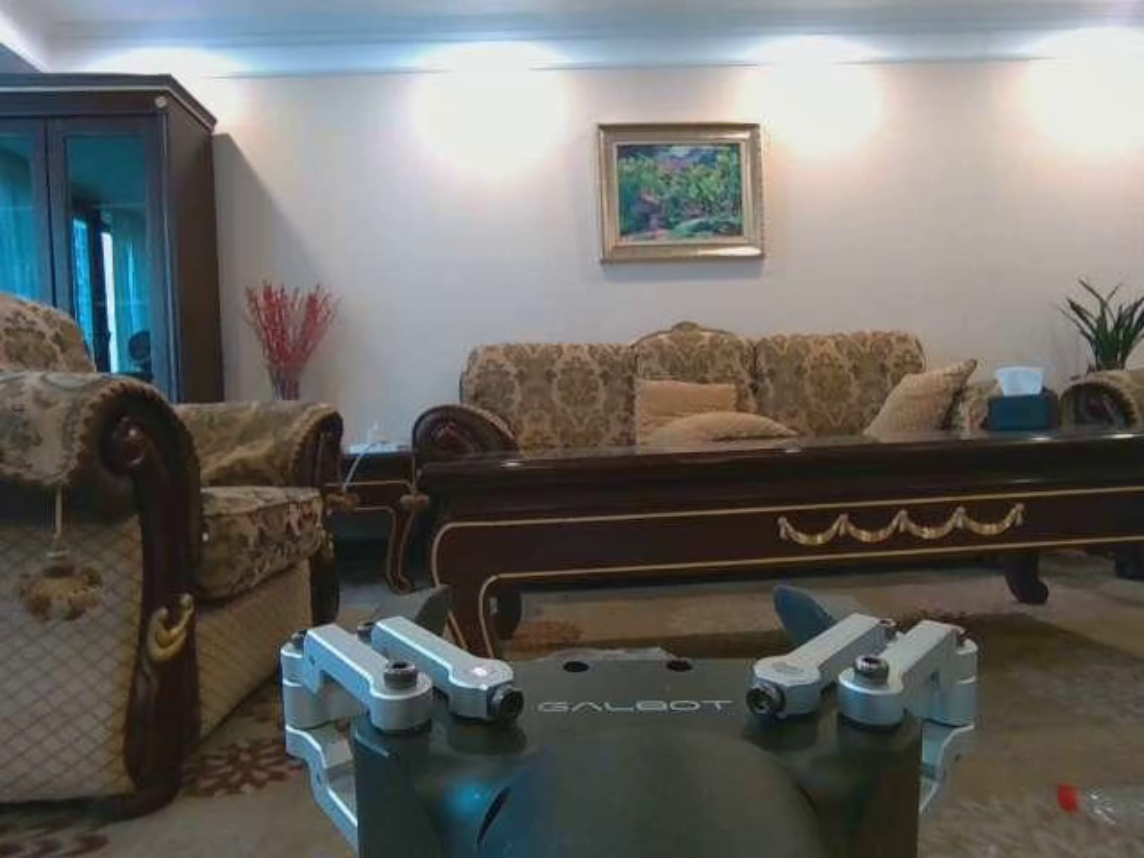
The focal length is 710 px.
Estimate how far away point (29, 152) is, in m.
2.896
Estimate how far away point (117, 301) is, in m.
2.987
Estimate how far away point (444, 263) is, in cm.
341.7
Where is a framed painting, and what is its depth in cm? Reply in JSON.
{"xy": [680, 190], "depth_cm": 347.2}
